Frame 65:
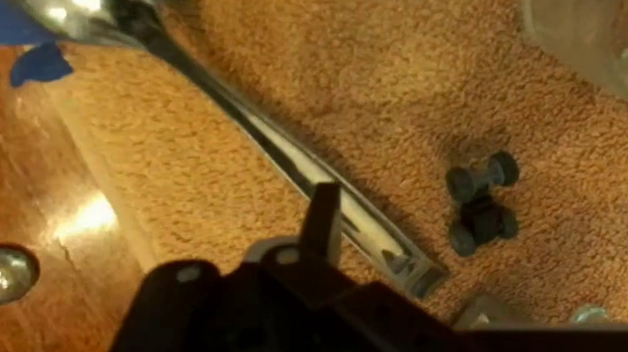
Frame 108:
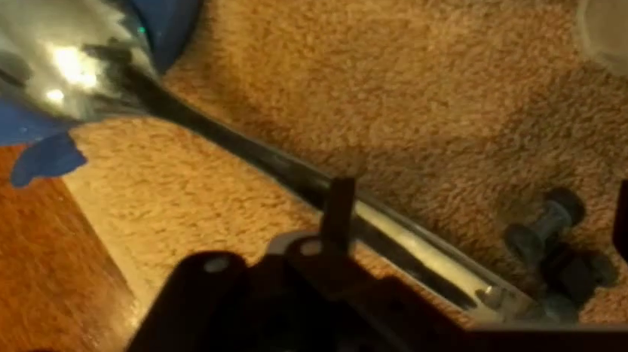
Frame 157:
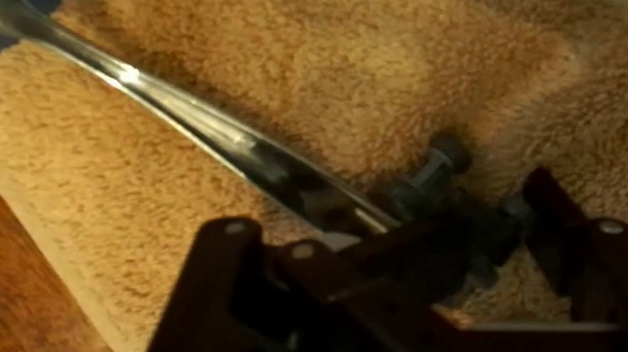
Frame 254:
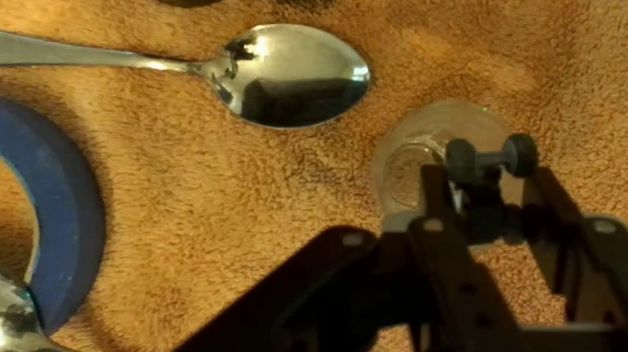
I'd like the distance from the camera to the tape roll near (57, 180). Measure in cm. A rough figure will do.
21 cm
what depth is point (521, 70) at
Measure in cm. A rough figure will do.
24 cm
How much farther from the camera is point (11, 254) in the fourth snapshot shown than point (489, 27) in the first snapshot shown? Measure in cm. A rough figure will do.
5 cm
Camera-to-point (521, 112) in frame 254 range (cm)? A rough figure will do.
24 cm
